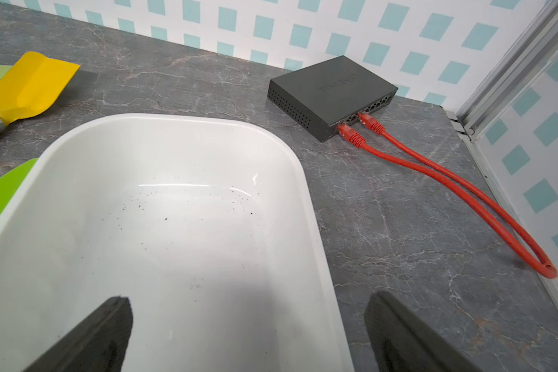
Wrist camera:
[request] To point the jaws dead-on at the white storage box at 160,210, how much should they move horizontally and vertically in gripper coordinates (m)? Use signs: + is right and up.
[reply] [-0.074, -0.033]
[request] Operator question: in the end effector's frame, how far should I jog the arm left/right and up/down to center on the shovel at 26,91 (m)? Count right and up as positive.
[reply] [-0.245, 0.038]
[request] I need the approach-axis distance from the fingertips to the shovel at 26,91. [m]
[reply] 0.219
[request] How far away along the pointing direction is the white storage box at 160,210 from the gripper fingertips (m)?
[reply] 0.111
